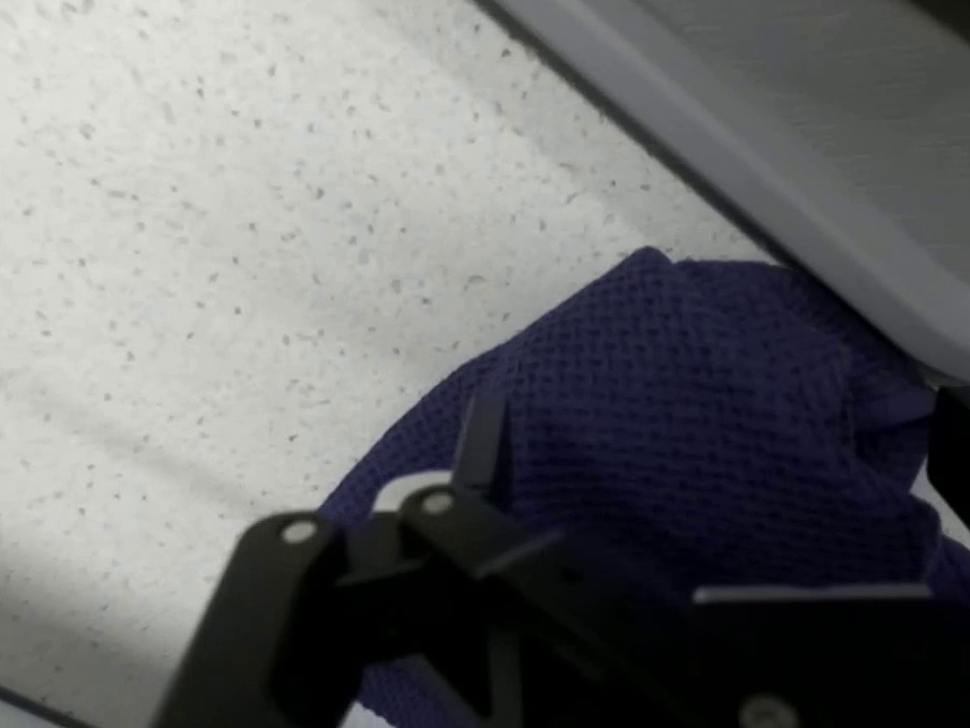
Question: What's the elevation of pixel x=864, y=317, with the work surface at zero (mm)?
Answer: 15 mm.

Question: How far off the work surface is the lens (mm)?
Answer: 196 mm.

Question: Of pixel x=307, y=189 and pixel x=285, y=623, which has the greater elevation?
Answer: Pixel x=285, y=623.

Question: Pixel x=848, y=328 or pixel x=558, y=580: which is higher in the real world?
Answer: Pixel x=558, y=580.

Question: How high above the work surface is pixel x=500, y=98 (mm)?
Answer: 0 mm.

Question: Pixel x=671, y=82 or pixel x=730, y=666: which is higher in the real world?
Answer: Pixel x=730, y=666.

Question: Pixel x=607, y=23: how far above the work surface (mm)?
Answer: 16 mm.

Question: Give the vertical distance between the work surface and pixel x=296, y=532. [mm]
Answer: 114 mm.

